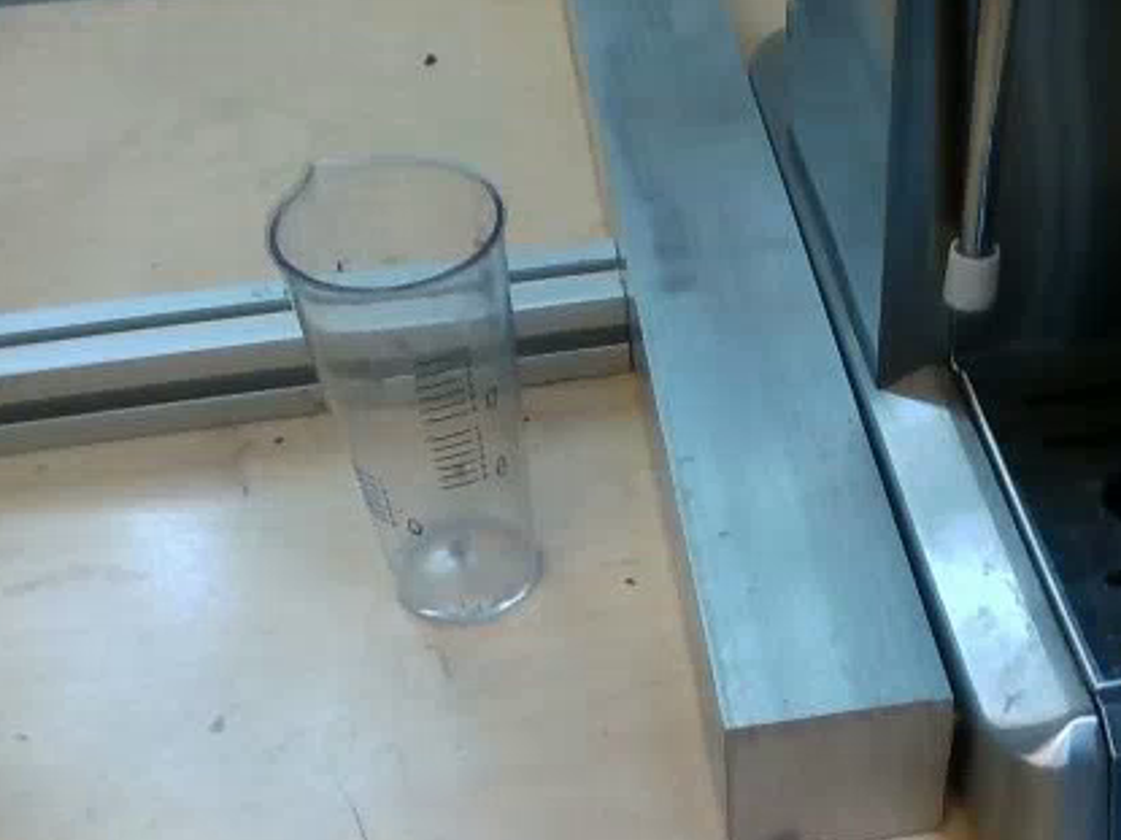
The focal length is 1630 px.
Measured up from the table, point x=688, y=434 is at 2.0 inches.
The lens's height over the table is 12.8 inches.
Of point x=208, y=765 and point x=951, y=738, point x=208, y=765 is lower.
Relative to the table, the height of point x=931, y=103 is 5.0 inches.
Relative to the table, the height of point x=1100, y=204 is 3.8 inches.
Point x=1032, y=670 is 2.1 inches above the table.
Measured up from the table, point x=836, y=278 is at 2.0 inches.
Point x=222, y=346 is 1.1 inches above the table.
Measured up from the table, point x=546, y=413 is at 0.0 inches.
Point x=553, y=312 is 1.0 inches above the table.
